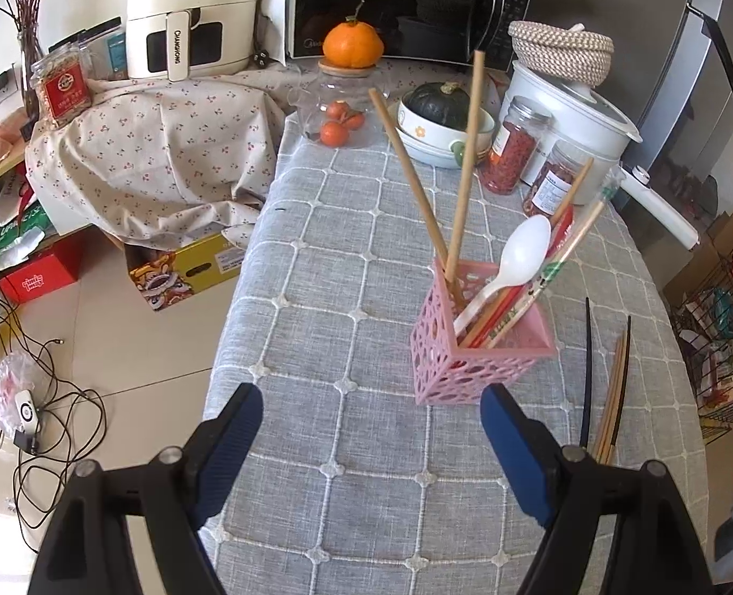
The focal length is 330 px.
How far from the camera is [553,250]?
0.190 meters

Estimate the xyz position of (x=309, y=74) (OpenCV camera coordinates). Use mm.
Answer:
(-95, -371, 445)

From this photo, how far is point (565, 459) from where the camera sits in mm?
67

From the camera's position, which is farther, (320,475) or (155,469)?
(320,475)

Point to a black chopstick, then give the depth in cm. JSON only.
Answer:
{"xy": [588, 361], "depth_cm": 29.2}

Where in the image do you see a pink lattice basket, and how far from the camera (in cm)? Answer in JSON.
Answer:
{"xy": [459, 377], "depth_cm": 21.0}

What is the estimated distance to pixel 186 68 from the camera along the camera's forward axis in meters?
0.331

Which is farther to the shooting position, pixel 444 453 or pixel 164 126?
pixel 164 126

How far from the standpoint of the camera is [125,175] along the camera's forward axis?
0.408 m

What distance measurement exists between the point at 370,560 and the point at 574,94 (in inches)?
23.89

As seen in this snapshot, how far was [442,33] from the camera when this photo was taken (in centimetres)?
42.9

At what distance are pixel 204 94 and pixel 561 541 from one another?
0.592 metres

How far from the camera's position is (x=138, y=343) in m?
0.559

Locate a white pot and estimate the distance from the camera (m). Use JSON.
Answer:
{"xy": [570, 112], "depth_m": 0.324}

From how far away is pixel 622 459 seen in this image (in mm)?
228

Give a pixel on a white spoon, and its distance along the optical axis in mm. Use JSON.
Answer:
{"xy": [522, 250], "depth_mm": 197}

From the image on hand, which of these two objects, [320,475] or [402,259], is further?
[402,259]

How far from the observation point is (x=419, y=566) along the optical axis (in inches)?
6.92

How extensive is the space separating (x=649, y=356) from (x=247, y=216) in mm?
687

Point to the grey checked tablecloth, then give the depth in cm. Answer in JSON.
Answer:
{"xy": [331, 298], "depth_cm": 30.3}

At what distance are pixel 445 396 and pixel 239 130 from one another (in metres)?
0.493

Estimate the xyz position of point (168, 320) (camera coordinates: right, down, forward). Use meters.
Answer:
(-0.419, 0.047, 0.599)

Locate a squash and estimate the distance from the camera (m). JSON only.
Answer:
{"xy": [439, 104], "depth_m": 0.394}
